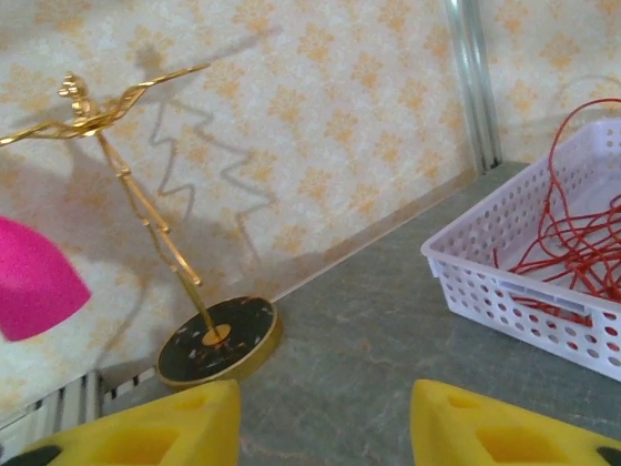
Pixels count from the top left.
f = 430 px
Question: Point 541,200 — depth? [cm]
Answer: 49.5 cm

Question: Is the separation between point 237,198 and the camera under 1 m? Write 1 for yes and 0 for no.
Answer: 1

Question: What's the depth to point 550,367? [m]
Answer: 0.342 m

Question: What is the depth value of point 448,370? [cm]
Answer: 37.7 cm

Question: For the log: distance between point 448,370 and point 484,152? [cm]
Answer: 51.0 cm

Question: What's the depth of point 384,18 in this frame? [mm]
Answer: 652 mm

